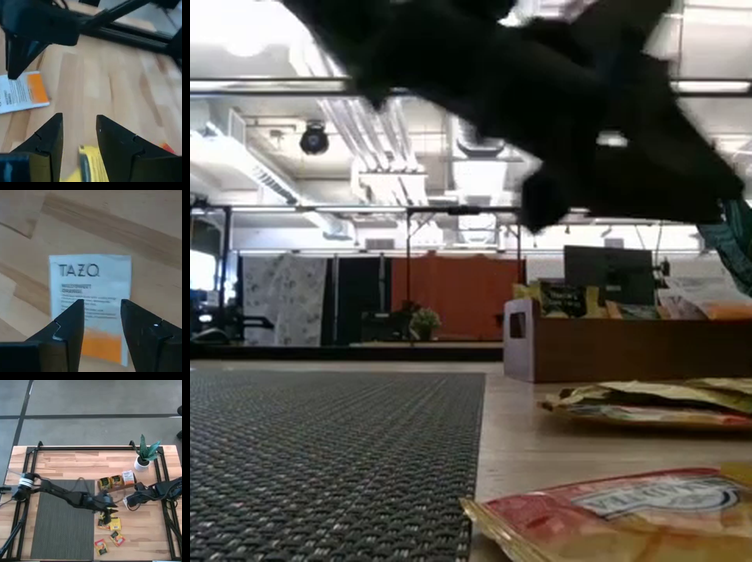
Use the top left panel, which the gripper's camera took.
Query: As seen in the photo, which lies farther from the camera: the yellow sachet at pixel x=88, y=159 or the spot at pixel x=109, y=143?
Result: Farther: the yellow sachet at pixel x=88, y=159
Query: At what distance from the camera does the spot at pixel x=14, y=52 appear?
Result: Estimated at 18 centimeters.
Query: From the camera's point of view, is the spot at pixel x=36, y=17 more than 20 centimeters away? Yes or no?
Result: no
Query: Which is farther away in this picture, the spot at pixel x=106, y=87 or the spot at pixel x=53, y=110?
Result: I think the spot at pixel x=106, y=87.
Query: Is the spot at pixel x=136, y=106 less than 18 centimeters out from the lens? Yes or no?
Result: no
Query: Range to the spot at pixel x=67, y=154?
Result: The spot at pixel x=67, y=154 sits about 20 centimeters away.
